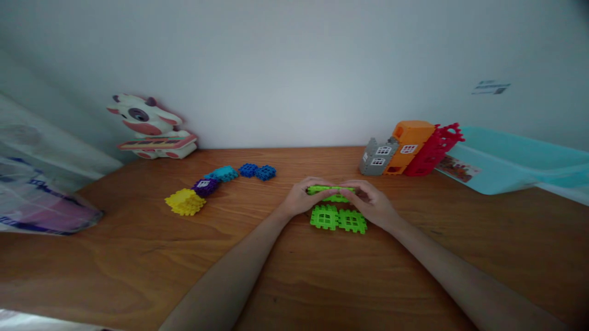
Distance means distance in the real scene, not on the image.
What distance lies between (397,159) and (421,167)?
0.252 ft

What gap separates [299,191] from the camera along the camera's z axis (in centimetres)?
31.2

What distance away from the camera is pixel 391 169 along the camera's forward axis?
1.484 ft

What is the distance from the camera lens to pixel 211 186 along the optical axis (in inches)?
15.90

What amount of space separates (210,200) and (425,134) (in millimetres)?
574

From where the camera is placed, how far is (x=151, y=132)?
54.3 cm

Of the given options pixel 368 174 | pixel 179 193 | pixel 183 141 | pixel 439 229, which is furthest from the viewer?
pixel 183 141

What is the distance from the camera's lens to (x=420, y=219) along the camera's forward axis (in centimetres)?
29.6

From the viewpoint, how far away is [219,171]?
1.502 ft

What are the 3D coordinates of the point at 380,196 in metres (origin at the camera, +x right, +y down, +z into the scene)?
(0.176, 0.091, 0.277)

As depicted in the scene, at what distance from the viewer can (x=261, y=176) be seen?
0.441 m

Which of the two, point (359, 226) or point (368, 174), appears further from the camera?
point (368, 174)

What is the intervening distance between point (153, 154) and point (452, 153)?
1.008 m

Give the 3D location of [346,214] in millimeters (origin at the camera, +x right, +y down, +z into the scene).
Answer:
(124, 157, 315)

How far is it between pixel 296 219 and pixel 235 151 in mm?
483

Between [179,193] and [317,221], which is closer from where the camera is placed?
[317,221]

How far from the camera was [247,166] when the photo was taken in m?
0.498

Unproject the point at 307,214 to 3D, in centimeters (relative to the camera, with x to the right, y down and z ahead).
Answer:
(4.1, 16.5, 33.5)

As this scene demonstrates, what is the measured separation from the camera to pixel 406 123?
32.1 centimetres

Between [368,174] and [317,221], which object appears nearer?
[317,221]

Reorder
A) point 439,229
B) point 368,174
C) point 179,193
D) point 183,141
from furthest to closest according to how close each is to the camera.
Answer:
point 183,141 → point 368,174 → point 179,193 → point 439,229

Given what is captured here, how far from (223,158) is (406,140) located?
0.609 m

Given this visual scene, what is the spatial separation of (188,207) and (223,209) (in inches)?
3.11
